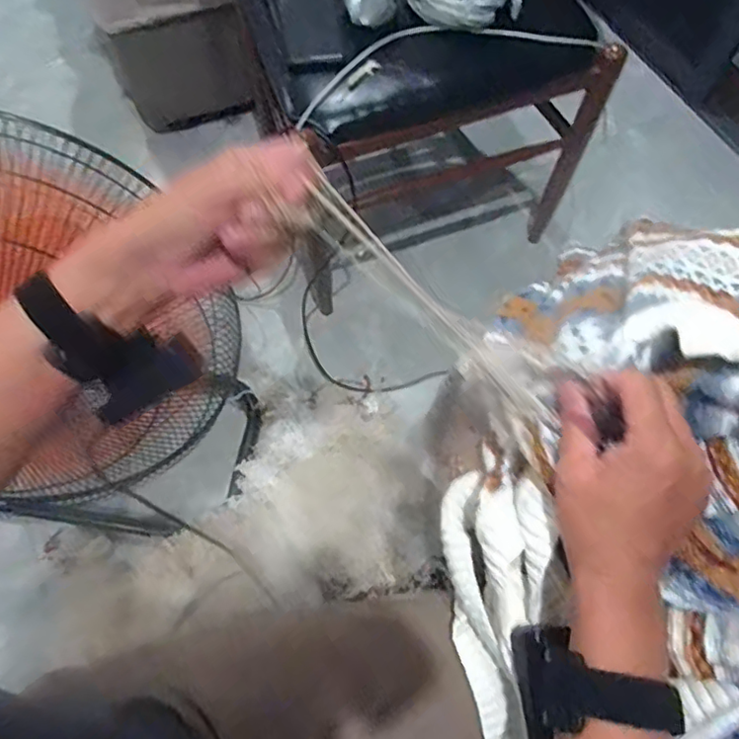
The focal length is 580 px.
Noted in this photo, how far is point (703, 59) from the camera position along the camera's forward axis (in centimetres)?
114.8

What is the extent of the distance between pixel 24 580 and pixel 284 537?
0.372 m

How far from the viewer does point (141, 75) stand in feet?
4.140

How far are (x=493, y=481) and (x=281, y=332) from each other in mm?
723

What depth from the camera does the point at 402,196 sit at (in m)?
1.143

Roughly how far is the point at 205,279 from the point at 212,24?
3.568 ft

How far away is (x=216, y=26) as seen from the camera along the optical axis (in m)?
1.181

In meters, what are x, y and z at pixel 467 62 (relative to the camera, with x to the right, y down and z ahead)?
(0.128, -0.401, 0.743)

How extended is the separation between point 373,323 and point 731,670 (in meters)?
0.796

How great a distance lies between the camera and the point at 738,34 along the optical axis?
1085 millimetres

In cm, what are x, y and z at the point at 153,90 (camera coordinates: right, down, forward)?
(-47.7, -61.9, 128.3)

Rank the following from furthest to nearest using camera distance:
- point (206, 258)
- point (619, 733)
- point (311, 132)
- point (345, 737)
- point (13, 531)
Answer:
point (13, 531), point (311, 132), point (345, 737), point (206, 258), point (619, 733)

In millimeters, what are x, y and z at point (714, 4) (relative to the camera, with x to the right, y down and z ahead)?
(687, -727, 1115)

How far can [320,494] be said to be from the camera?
893mm

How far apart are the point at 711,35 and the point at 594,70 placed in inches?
23.27

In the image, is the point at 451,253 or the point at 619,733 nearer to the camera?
the point at 619,733

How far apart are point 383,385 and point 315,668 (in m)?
0.622

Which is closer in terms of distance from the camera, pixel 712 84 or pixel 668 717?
pixel 668 717

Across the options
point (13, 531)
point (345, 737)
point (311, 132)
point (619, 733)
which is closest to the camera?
point (619, 733)

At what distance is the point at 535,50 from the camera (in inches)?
28.80

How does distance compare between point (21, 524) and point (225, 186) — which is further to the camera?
point (21, 524)

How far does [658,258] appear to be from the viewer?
37.3 cm

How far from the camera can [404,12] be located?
76.2 cm
